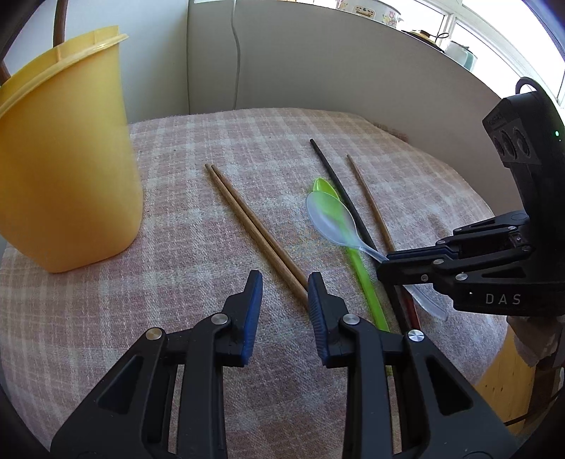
Prompt: Looking at this photo, what's the depth of the checked cloth at (x=177, y=247) in centimetres? Roughly is fine. Write numbers in words. If something is missing from the image, reply "null".
Response: fourteen centimetres

Prompt: Does the point at (x=235, y=264) sit beyond the 30 centimetres mark from the camera?
Response: no

